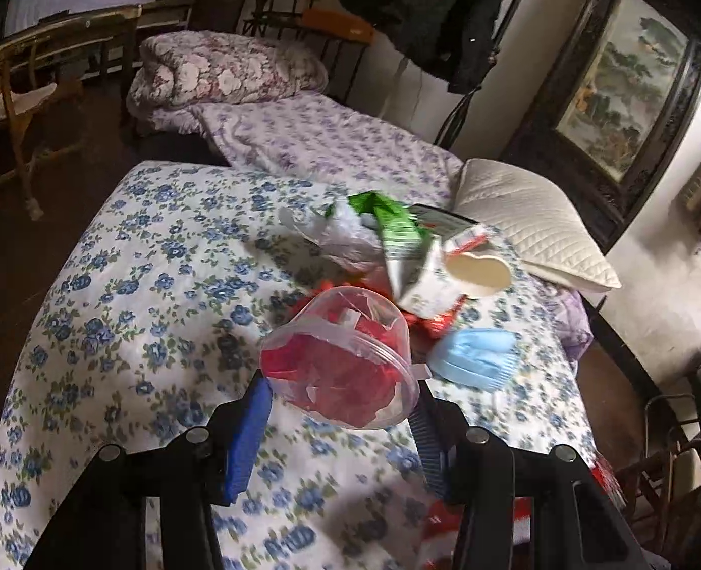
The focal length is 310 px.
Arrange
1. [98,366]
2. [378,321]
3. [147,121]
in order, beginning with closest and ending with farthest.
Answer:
[378,321] → [98,366] → [147,121]

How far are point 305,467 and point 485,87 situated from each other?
1.425m

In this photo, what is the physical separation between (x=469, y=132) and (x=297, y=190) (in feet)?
4.015

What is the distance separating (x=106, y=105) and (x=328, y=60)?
156.7cm

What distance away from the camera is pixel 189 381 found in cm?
15.4

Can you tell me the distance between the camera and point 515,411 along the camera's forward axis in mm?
211

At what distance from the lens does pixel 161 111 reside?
0.827 metres

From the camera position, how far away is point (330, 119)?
109.9 cm

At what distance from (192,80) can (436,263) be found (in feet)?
3.435

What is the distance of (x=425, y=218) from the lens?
0.873 ft

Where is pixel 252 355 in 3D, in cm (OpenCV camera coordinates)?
(-5.9, 4.2, 17.9)

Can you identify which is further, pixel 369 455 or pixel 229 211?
pixel 229 211

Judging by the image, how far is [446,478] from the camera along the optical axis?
0.196ft

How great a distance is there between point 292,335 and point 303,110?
126.2 centimetres

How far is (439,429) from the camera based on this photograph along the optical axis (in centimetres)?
7.4

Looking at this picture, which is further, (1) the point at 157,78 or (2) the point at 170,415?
(1) the point at 157,78

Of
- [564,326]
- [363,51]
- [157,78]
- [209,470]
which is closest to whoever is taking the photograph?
[209,470]

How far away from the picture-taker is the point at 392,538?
0.127 metres

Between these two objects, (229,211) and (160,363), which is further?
(229,211)

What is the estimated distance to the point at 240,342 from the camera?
18.2 cm

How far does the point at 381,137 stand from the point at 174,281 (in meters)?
1.053

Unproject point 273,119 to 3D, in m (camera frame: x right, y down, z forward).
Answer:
(-0.259, -0.573, 0.940)

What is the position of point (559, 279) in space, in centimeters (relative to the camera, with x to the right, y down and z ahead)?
(40.8, -1.4, 50.6)
